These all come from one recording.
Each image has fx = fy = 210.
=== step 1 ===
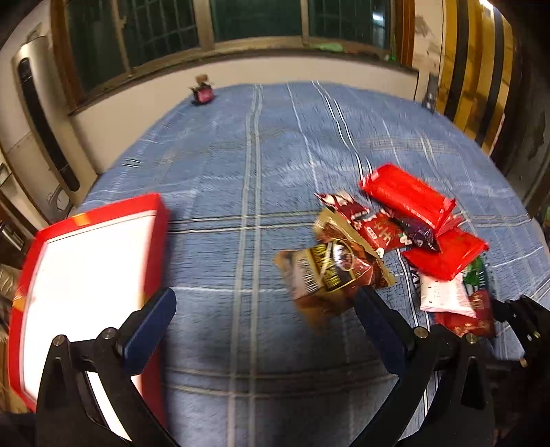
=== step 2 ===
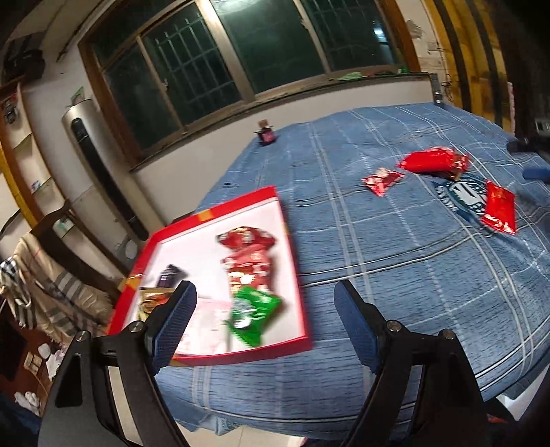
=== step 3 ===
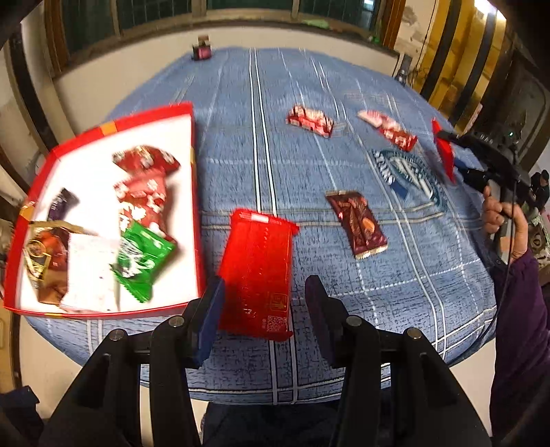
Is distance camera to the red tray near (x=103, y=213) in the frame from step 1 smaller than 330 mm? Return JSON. {"estimate": true}
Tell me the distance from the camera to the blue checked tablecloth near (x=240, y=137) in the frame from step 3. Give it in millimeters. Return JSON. {"estimate_mm": 261}
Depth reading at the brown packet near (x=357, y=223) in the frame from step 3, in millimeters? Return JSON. {"estimate_mm": 193}
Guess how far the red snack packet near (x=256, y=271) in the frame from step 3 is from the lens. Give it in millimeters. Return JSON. {"estimate_mm": 137}
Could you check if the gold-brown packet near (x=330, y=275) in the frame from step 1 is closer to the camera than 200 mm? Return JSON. {"estimate": true}
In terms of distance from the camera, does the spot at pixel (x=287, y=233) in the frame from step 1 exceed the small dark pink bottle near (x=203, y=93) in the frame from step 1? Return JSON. {"estimate": false}
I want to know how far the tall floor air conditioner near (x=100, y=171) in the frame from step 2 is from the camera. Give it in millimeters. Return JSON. {"estimate_mm": 1353}
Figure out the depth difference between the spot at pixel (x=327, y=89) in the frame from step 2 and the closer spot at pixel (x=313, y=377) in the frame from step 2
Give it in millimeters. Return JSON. {"estimate_mm": 1061}
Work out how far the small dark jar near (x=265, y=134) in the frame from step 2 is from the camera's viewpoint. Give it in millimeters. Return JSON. {"estimate_mm": 701}
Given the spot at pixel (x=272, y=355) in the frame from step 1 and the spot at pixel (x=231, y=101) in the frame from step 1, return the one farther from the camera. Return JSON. {"estimate": "spot at pixel (x=231, y=101) in the frame from step 1"}
